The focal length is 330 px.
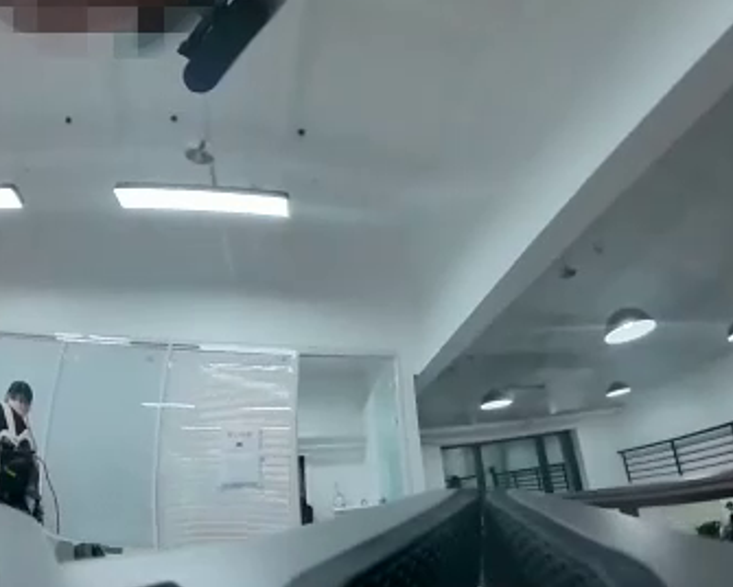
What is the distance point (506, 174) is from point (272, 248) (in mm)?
2488

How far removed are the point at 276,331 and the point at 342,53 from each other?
2317 mm

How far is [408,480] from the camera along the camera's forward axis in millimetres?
2474

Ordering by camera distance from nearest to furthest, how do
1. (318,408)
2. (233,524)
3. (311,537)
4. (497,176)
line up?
1. (311,537)
2. (497,176)
3. (233,524)
4. (318,408)

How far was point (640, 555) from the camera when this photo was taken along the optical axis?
0.133ft

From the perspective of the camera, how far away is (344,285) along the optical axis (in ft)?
11.506

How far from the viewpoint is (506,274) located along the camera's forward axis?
1.648 meters

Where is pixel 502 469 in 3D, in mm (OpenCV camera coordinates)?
(2292, 3193, 5087)

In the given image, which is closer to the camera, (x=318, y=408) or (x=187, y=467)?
(x=187, y=467)

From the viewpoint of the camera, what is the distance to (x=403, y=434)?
268.6 cm

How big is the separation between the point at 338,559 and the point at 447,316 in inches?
96.27

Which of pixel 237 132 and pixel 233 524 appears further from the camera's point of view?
pixel 237 132

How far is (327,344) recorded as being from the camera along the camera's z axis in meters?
3.141

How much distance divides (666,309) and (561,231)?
3.586m

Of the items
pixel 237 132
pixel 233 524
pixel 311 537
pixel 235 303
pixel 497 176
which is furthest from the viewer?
pixel 235 303

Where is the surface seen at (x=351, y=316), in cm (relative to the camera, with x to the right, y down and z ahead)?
(-15.4, 22.2, 333.1)

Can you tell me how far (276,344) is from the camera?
311.3 cm

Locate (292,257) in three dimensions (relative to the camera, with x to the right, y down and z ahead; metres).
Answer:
(-0.770, -0.372, 3.580)

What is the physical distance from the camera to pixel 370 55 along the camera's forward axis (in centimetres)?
217.4

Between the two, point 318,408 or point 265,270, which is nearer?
point 265,270

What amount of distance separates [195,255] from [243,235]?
0.607 metres

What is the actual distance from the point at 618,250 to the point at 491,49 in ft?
7.398

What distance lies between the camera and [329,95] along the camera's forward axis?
8.017 feet
